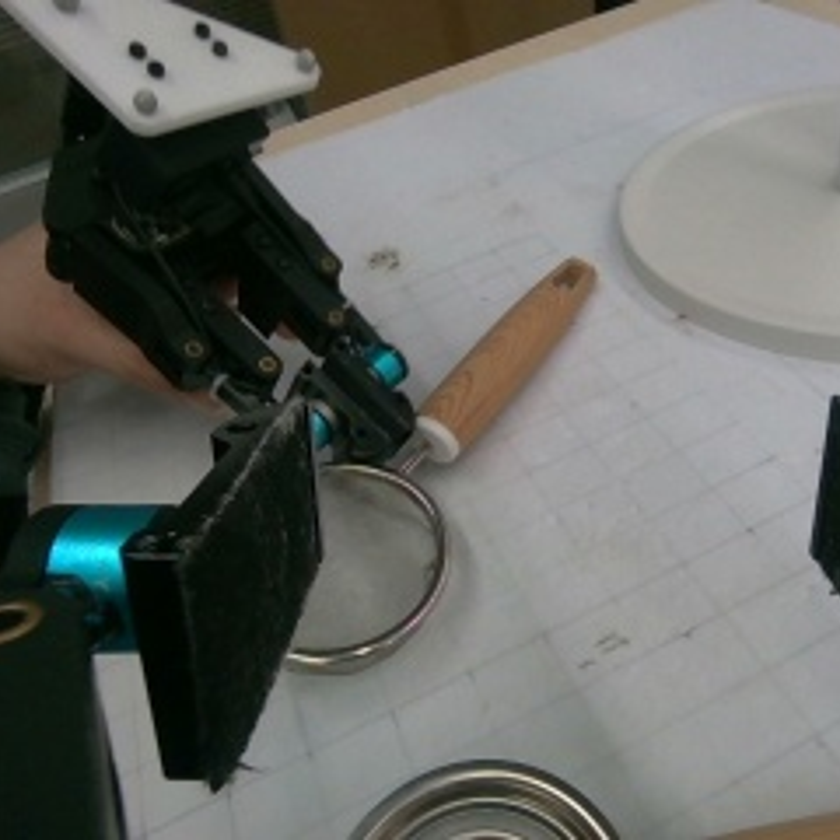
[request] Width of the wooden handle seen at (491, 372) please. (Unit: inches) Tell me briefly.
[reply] 0.9 inches, roughly.
